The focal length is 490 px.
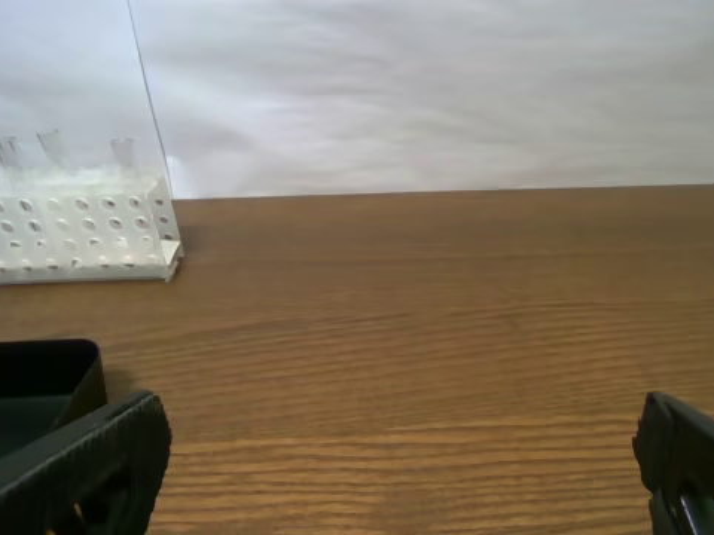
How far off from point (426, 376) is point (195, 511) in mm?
168

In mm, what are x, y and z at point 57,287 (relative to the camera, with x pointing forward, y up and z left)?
(469, -19, 272)

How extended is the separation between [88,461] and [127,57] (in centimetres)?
57.4

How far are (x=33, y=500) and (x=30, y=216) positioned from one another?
45.0 centimetres

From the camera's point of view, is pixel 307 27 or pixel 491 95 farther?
pixel 491 95

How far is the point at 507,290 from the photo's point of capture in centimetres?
44.0

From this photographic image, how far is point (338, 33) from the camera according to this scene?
53.9cm

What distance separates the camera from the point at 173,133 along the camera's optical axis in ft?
1.940

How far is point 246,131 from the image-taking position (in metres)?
0.593

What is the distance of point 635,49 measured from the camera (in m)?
0.550

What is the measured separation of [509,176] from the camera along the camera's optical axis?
63.2 centimetres

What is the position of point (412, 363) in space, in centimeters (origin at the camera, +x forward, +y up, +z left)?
(36.4, -7.2, -4.3)

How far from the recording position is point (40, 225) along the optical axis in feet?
1.475

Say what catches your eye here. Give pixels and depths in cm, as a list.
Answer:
- tray [2,390]: 34.2 cm

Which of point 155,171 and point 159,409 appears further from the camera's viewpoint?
point 155,171

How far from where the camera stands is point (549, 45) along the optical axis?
0.547 m

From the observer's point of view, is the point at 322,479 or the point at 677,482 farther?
the point at 322,479

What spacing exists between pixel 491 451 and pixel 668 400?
231 millimetres
